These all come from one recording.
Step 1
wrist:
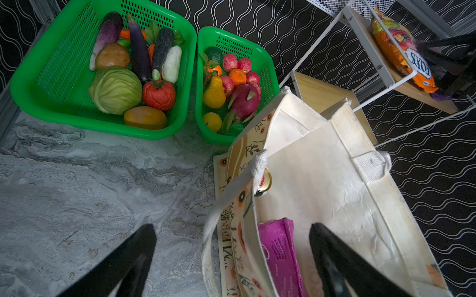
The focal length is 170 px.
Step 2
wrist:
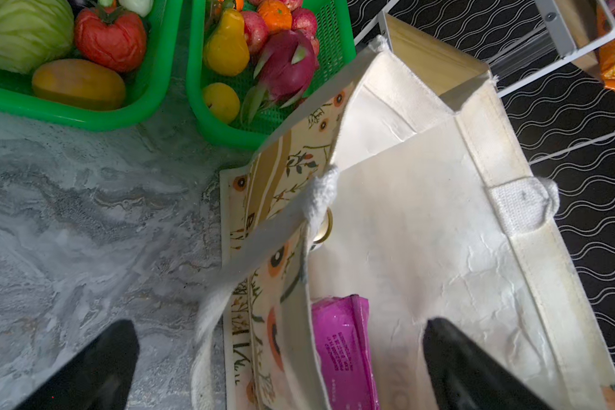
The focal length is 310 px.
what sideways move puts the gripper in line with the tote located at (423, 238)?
5.3 inches right.

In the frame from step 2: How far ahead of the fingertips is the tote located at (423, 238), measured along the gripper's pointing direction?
About 6.6 inches.

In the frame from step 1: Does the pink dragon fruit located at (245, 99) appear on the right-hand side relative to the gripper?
Yes.

